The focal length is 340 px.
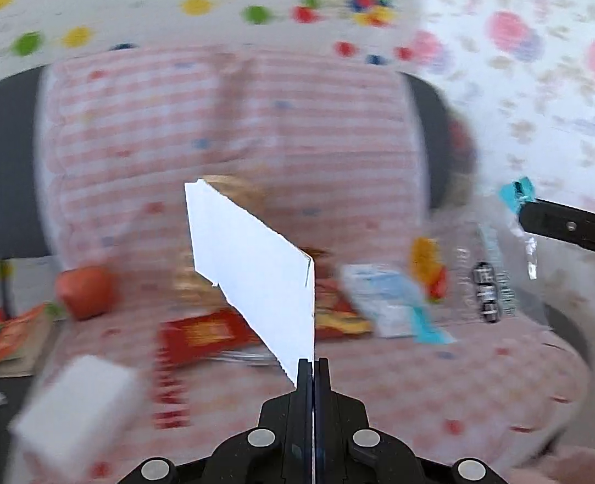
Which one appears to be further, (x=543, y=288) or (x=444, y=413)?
(x=543, y=288)

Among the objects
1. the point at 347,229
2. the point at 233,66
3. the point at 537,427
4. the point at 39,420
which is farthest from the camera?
the point at 347,229

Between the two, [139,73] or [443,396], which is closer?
[443,396]

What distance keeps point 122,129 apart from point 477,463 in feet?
1.499

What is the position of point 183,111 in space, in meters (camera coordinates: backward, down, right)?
(-0.395, -0.169, -0.145)

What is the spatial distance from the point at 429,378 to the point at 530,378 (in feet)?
0.393

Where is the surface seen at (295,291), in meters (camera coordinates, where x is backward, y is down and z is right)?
(-0.126, 0.018, -0.001)

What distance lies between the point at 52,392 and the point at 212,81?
0.393m

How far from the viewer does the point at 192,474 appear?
0.063 m

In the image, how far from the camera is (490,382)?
0.877 feet

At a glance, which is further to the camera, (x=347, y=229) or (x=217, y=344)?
(x=347, y=229)

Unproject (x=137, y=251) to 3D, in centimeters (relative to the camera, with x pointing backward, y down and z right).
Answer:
(-41.3, 0.8, -21.1)

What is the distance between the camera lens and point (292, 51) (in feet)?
1.574

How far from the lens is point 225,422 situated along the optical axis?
0.708 feet

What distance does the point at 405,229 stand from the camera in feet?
1.849

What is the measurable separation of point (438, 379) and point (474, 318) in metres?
0.149

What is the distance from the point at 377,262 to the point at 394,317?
0.225 meters

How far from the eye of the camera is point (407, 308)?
1.098 ft

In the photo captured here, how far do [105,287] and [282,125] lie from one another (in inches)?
12.61

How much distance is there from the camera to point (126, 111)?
0.375m

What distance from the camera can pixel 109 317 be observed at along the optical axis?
1.220ft

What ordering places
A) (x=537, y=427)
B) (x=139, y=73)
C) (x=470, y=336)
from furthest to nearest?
(x=139, y=73) > (x=470, y=336) > (x=537, y=427)

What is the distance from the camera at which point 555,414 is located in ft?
0.750
